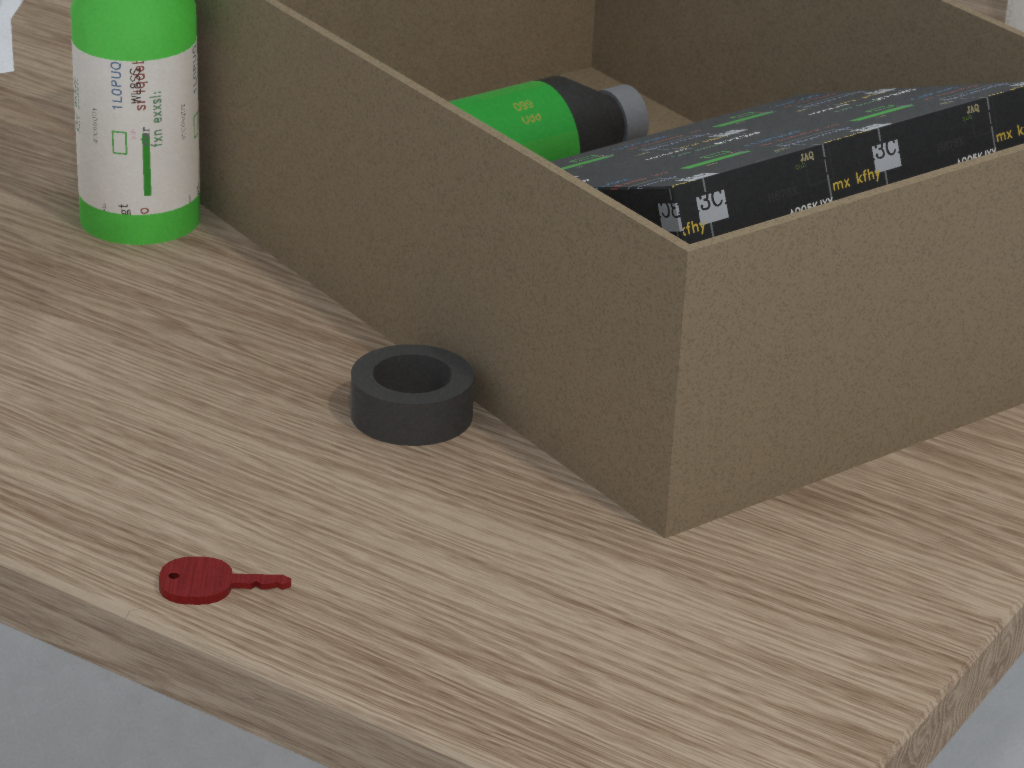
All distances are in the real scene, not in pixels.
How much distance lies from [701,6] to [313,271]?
0.874 ft

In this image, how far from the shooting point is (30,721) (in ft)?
6.188

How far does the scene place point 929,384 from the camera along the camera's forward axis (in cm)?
104.1

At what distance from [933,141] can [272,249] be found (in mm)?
305

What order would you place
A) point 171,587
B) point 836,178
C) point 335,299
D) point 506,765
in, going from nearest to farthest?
point 506,765
point 171,587
point 836,178
point 335,299

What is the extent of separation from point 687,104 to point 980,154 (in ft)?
0.914

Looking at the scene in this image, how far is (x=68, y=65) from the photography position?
4.461 ft

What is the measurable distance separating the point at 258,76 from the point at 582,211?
231 millimetres

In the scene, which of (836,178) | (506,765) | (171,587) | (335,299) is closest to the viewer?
(506,765)

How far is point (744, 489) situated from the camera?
999 millimetres

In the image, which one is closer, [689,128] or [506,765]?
[506,765]

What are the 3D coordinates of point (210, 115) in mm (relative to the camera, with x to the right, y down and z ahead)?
(-137, -122, 1189)

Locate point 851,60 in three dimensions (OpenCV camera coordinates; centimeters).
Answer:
(15.7, -15.0, 121.2)

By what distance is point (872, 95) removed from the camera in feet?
3.774

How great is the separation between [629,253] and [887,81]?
288 mm

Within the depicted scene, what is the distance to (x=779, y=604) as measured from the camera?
0.948m

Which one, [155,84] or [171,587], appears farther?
[155,84]

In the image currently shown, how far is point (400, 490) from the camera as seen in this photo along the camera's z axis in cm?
100.6

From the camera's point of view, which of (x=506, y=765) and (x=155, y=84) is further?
(x=155, y=84)

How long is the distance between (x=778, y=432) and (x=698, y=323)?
0.246ft

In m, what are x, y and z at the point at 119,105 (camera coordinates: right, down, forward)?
(-0.172, -0.122, 1.148)

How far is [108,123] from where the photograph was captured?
1154mm

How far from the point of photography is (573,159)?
1127 mm
